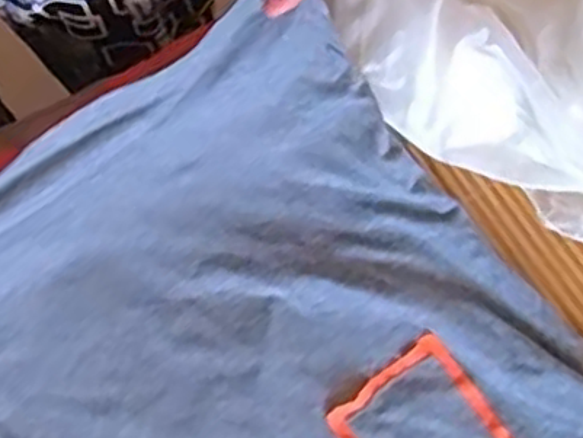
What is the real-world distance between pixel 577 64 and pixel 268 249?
8.68 inches

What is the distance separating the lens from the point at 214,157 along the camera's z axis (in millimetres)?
560

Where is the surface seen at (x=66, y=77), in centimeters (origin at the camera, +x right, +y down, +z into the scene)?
(-18.3, -11.6, 69.8)

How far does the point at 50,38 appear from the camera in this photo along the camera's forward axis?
62.8cm

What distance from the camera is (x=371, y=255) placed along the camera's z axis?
551 mm

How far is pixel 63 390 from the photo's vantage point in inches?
20.92

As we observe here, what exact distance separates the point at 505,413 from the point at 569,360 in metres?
0.051

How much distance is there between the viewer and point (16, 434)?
1.714ft

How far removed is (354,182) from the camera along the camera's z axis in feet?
1.820

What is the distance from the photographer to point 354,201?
561 mm

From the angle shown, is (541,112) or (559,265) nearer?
(541,112)

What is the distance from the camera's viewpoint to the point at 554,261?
57.3cm

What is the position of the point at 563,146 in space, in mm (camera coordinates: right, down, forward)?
(164, -44, 509)

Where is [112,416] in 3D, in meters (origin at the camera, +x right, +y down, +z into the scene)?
(-0.105, 0.115, 0.531)

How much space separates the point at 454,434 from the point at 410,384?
3.8 centimetres

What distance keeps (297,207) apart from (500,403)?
0.571 ft

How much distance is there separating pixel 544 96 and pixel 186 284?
249 mm

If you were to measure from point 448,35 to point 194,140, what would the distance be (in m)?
0.175

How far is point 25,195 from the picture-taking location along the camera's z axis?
51.1cm
